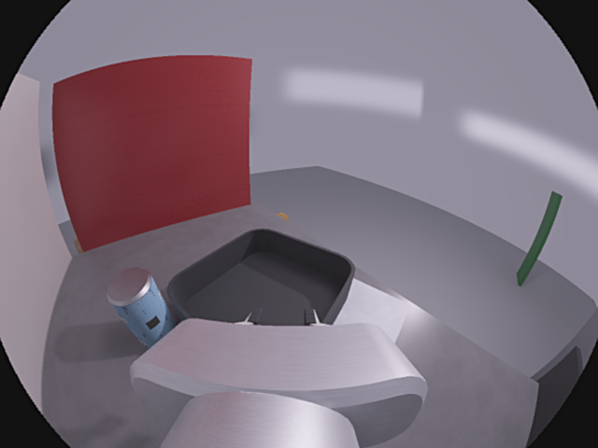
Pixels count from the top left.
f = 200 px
So how far is the can at (140, 305) from the bin at (263, 281)?
A) 87 cm
B) 171 cm
C) 23 cm
D) 45 cm
C) 23 cm
Camera-to-point at (222, 226) range?
A) 55 cm
B) 254 cm
C) 118 cm
D) 25 cm
A) 55 cm
Please estimate how far the point at (245, 103) lies from the point at (223, 233).
A) 71 cm
B) 32 cm
C) 48 cm
C) 48 cm
Give me the range from the camera to the can at (140, 305).
A) 4 cm
B) 17 cm
C) 35 cm
D) 8 cm
B) 17 cm
Has the point at (441, 302) got more than 70 cm of space between it and the camera?
A) Yes
B) No
A) Yes
In this picture, how far from the camera is the bin at (263, 281)?
A) 16 cm
B) 36 cm
C) 24 cm
D) 11 cm
B) 36 cm
The point at (245, 103) and the point at (223, 233): which of them is farther from the lens?
A) the point at (245, 103)
B) the point at (223, 233)
A) the point at (245, 103)
I want the one farther from the camera, the point at (89, 253) or the point at (317, 235).
A) the point at (89, 253)
B) the point at (317, 235)
B) the point at (317, 235)
